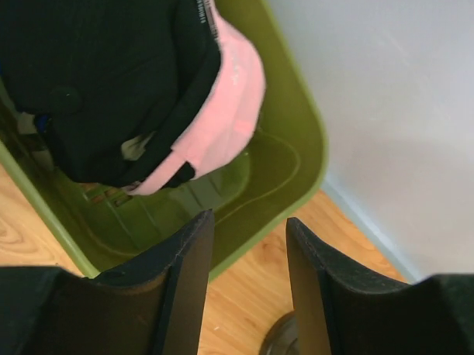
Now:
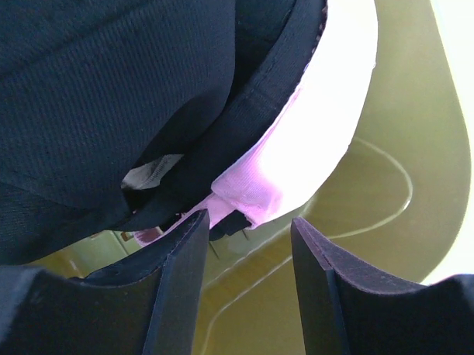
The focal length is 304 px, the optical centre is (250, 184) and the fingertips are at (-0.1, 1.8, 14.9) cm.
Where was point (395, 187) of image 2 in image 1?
[291, 161]
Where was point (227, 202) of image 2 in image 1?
[181, 156]
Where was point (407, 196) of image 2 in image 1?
[297, 165]
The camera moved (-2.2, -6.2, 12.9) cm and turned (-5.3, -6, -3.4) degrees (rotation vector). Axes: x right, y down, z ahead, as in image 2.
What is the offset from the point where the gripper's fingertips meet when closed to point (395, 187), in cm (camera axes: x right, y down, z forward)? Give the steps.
Match in image 1: (291, 161)
Lens distortion: small
With the camera's turn undone = (291, 161) rotated by (5.3, 6, 3.4) degrees = (327, 135)
Parallax in x = 327 - 395 = -68 px
Pixels from centre = 327 - 250 = 77 px
Depth = (focal length * move right - pixels from centre * move ahead) / parallax = (304 * (-2.2) - 77 * 12.9) / (-68) = (-668.8 - 993.3) / (-68) = -1662.1 / (-68) = 24.4 cm
Right of the camera = (x - centre x) * depth / focal length = (395 - 250) * 24.4 / 304 = 11.6 cm
Down from the camera = (y - centre y) * depth / focal length = (187 - 184) * 24.4 / 304 = 0.2 cm
Offset = (right, down, depth) - fingertips = (11.6, 0.2, 24.4) - (-0.1, 1.8, 14.9) = (11.7, -1.6, 9.5) cm
Would closing now pinch that exact spot? no
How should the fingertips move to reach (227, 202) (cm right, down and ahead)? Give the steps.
Match in image 1: (181, 156)
Lens distortion: small
With the camera's turn undone = (181, 156) rotated by (5.3, 6, 3.4) degrees = (216, 125)
Parallax in y = 125 - 202 = -77 px
Pixels from centre = 125 - 184 = -59 px
Depth = (focal length * move down - pixels from centre * move ahead) / parallax = (304 * (-6.2) - (-59) * 12.9) / (-77) = (-1884.8 - (-761.1)) / (-77) = -1123.7 / (-77) = 14.6 cm
Right of the camera = (x - centre x) * depth / focal length = (227 - 250) * 14.6 / 304 = -1.1 cm
Down from the camera = (y - centre y) * depth / focal length = (202 - 184) * 14.6 / 304 = 0.9 cm
Offset = (right, down, depth) - fingertips = (-1.1, 0.9, 14.6) - (-0.1, 1.8, 14.9) = (-1.0, -0.9, -0.3) cm
Would closing now pinch that exact spot? yes
